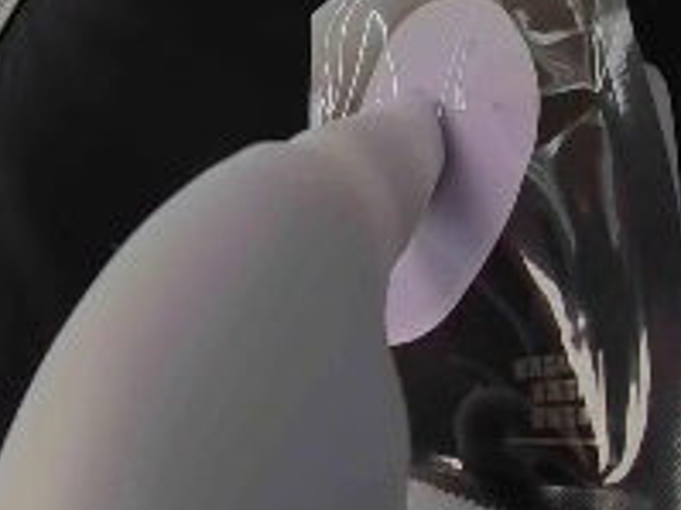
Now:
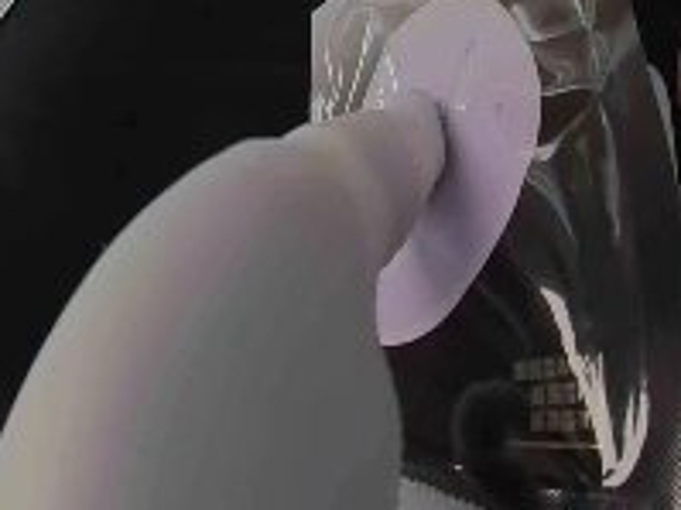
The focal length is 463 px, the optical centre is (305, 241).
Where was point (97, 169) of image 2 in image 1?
[164, 65]
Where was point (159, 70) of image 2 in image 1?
out of view
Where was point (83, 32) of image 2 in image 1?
out of view
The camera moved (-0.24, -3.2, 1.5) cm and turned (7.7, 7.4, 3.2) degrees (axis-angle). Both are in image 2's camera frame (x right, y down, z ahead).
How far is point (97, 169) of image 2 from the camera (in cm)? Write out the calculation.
Match in image 1: (164, 65)
Lens distortion: too large to triangulate
Estimated depth ≈ 82.6 cm
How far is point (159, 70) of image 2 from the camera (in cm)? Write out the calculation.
Match in image 1: out of view, so can't triangulate
Estimated depth ≈ 89.9 cm
